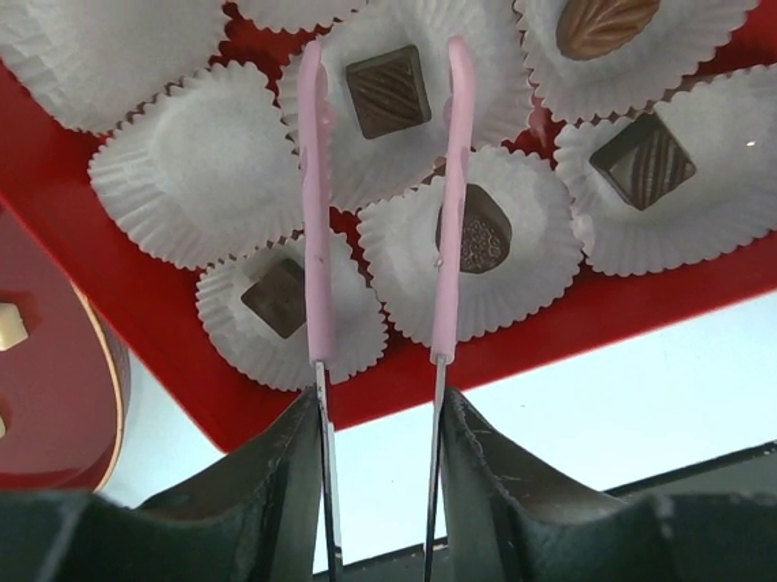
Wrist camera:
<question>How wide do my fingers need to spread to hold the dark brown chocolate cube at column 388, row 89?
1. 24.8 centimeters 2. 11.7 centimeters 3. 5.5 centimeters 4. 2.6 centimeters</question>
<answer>4</answer>
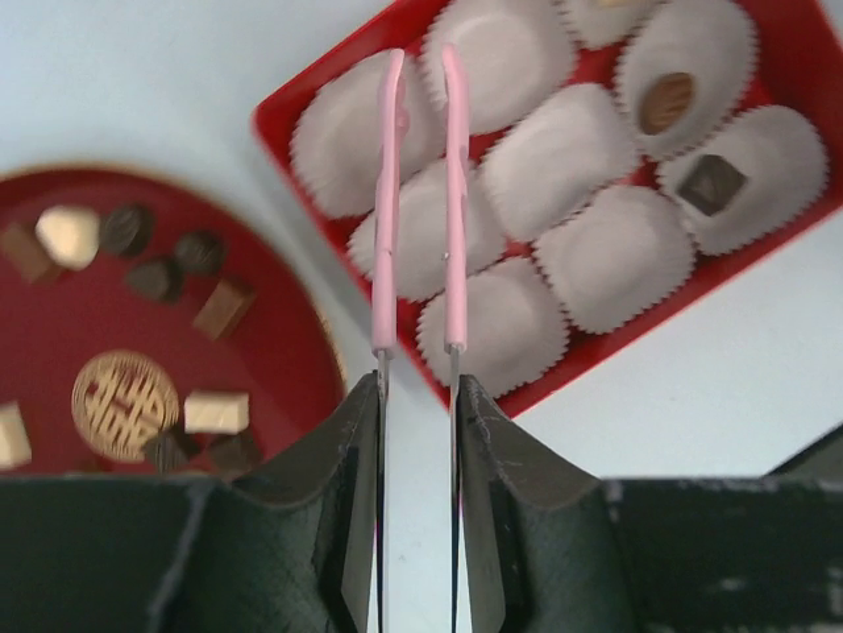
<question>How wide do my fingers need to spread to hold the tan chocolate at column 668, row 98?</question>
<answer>2.3 centimeters.</answer>
